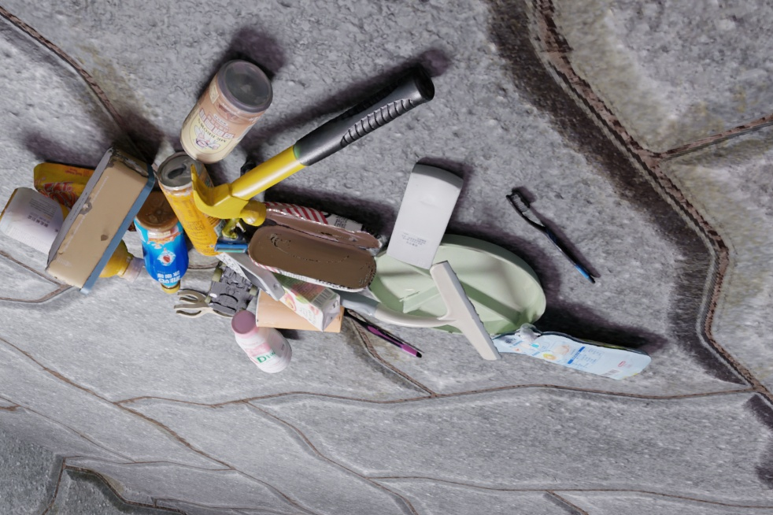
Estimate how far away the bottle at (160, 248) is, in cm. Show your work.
Edge pixels: (151, 191), (176, 292)
Actual size: about 14.6 cm
Apparent size = sqrt((176 - 151)^2 + (292 - 191)^2) = 104 px
Focal length: about 720 px
Depth = focal length * actual size / apparent size = 720 * 14.6 / 104 = 101.1 cm
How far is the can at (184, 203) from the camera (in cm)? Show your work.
Edge pixels: (165, 159), (217, 253)
Actual size: about 13.4 cm
Apparent size = sqrt((217 - 165)^2 + (253 - 159)^2) = 107 px
Depth = focal length * actual size / apparent size = 720 * 13.4 / 107 = 90.2 cm
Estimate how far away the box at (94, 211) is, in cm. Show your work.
Edge pixels: (135, 158), (62, 282)
Actual size: about 17.4 cm
Apparent size = sqrt((135 - 62)^2 + (282 - 158)^2) = 144 px
Depth = focal length * actual size / apparent size = 720 * 17.4 / 144 = 87.0 cm
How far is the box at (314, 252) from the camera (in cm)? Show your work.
Edge pixels: (253, 232), (376, 269)
Actual size: about 15.7 cm
Apparent size = sqrt((376 - 253)^2 + (269 - 232)^2) = 128 px
Depth = focal length * actual size / apparent size = 720 * 15.7 / 128 = 88.3 cm
